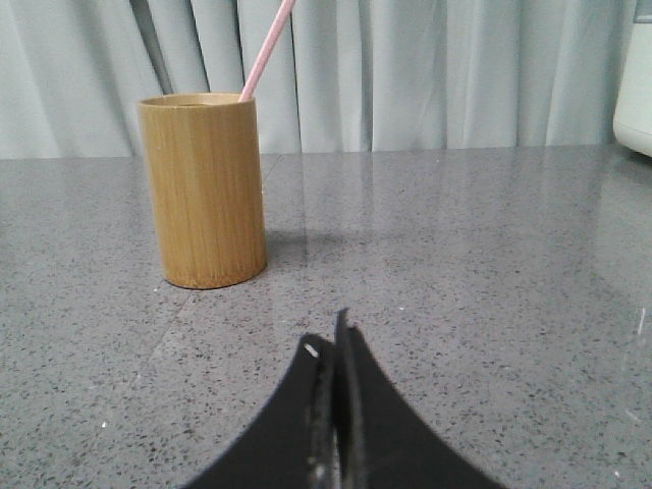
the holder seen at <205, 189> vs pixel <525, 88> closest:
the holder seen at <205, 189>
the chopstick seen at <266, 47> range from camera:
33.9cm
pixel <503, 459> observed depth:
21.2cm
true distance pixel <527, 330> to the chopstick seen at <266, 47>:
24.6cm
